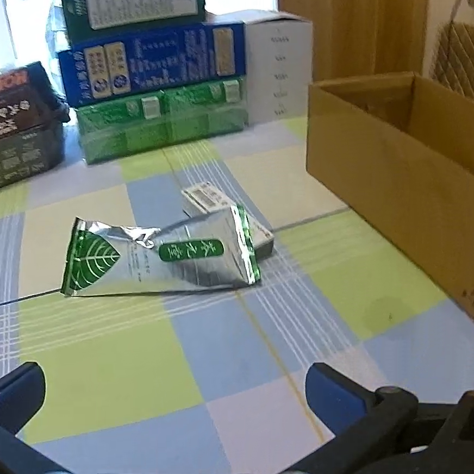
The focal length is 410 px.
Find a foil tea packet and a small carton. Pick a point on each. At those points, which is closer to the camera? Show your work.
Foil tea packet: at (204, 253), depth: about 38.8 cm
Small carton: at (418, 157), depth: about 32.7 cm
Comparison: 32.7 < 38.8
Closer to the camera: small carton
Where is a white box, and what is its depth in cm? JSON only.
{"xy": [279, 39], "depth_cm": 57.1}
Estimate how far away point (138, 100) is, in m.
0.560
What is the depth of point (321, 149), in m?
0.482
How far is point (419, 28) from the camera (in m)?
0.819
